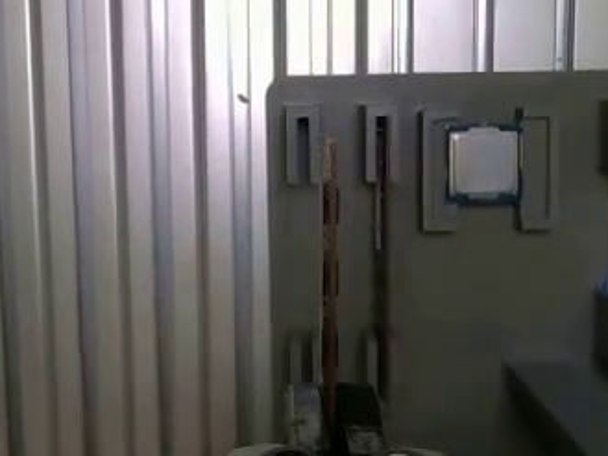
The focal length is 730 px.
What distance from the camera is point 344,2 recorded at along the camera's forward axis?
13.75 inches

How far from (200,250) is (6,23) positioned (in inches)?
5.77

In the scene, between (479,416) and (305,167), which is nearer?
(305,167)

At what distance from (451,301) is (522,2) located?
0.491 ft

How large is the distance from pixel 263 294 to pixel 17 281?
124mm

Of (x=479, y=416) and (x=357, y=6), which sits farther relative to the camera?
(x=479, y=416)

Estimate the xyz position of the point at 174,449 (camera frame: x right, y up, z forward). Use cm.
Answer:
(-6.7, -11.4, 37.9)

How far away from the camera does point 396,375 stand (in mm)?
370

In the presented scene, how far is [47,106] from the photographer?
0.350 m

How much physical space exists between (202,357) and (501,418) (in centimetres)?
15.4

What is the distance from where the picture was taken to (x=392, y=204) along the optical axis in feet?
1.171

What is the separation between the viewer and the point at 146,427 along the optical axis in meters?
0.377

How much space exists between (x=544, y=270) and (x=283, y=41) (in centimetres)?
17.0

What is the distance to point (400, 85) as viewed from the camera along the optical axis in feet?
1.145

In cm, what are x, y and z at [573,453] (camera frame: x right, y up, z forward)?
(10.5, -8.7, 29.4)

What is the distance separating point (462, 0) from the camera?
35.1 centimetres

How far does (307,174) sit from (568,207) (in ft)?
0.421

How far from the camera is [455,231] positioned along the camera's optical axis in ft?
1.187

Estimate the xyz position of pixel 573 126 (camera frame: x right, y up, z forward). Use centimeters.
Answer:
(12.9, 4.9, 35.5)

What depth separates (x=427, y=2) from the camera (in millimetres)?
350
